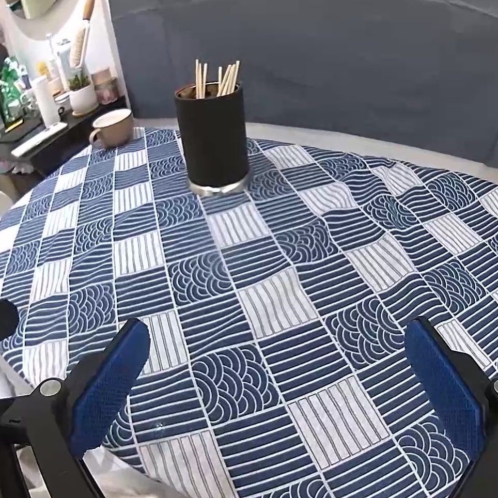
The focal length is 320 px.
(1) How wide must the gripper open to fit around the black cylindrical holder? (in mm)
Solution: 101
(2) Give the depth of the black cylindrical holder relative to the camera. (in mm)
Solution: 456
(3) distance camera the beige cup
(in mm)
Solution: 644
